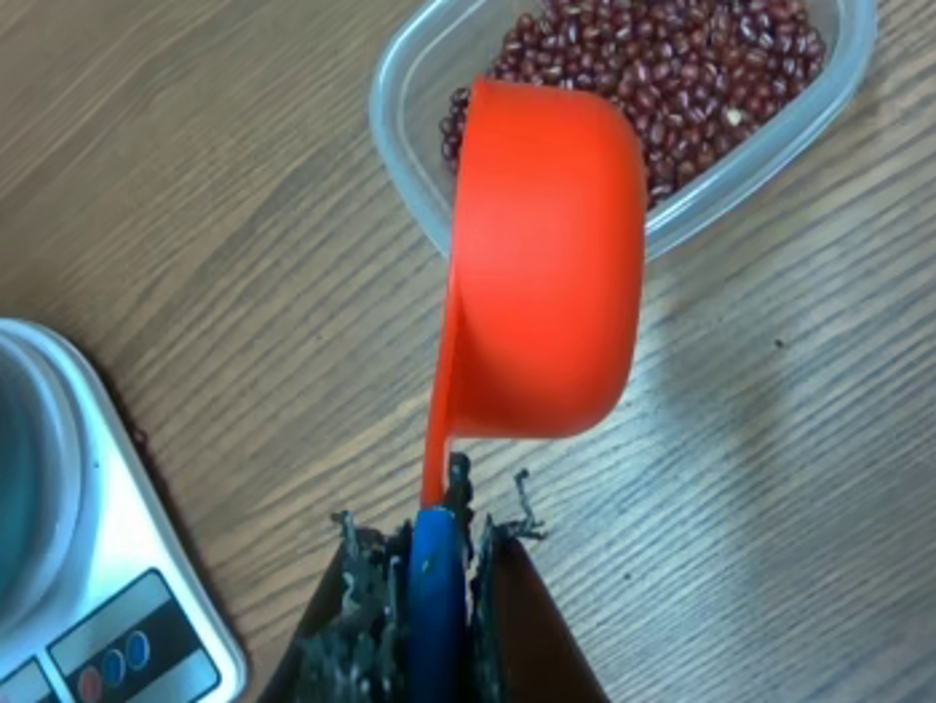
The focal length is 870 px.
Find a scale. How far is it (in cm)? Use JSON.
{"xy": [102, 664], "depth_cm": 36.5}
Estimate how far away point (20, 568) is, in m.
0.355
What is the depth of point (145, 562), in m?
0.364
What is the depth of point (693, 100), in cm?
29.7
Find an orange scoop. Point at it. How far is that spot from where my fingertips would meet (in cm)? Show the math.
Where the fingertips would meet: pixel (459, 579), depth ~ 9.5 cm
Orange scoop: pixel (549, 233), depth ~ 11.8 cm
Ahead = object depth - fingertip depth = 11.8 - 9.5 = 2.3 cm
Right of the fingertips ~ 1.2 cm
Down from the fingertips ~ -3.8 cm
Distance = sqrt(ahead**2 + right**2 + down**2) = sqrt(2.3**2 + 1.2**2 + (-3.8)**2) = 4.6 cm
